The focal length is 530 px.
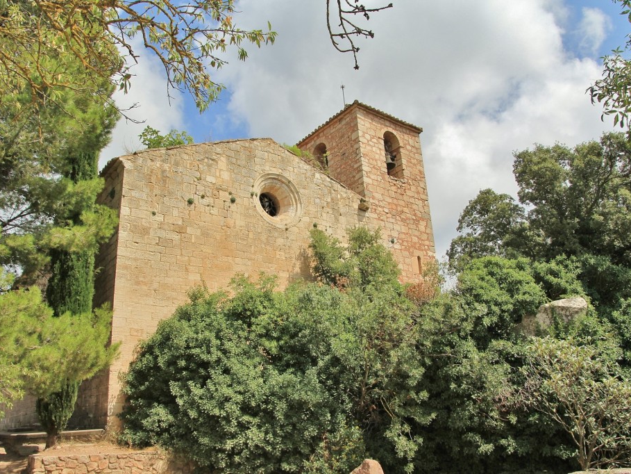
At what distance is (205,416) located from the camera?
944 centimetres

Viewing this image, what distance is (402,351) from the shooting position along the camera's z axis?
10.1 meters

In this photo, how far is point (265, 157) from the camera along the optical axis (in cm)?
1444

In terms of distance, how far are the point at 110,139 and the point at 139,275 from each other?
9.46 ft

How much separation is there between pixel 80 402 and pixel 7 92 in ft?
24.2

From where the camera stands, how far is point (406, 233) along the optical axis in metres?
17.0

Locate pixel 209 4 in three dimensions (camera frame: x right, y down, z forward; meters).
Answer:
(-1.07, -2.34, 5.32)

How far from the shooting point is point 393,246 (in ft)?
53.8

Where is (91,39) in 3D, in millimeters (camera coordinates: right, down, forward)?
(-2240, -1979, 5259)

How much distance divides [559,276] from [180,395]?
29.0 ft

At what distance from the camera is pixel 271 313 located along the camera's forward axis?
10.7m

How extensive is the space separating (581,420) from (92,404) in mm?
9136

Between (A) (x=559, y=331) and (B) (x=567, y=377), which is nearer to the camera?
(B) (x=567, y=377)

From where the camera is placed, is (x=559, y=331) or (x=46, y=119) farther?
(x=559, y=331)

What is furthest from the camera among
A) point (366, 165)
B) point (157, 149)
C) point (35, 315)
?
point (366, 165)

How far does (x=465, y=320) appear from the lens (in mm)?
10790

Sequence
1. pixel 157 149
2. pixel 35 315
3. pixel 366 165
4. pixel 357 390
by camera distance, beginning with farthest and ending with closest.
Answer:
pixel 366 165 > pixel 157 149 > pixel 357 390 > pixel 35 315

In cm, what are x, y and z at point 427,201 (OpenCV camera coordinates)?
(380, -122, 1806)

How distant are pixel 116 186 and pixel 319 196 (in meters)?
5.69

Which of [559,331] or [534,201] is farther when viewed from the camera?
[534,201]

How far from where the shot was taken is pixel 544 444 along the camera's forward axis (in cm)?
987

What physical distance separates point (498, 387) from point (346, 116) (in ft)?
36.1

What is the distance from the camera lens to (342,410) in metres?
10.0
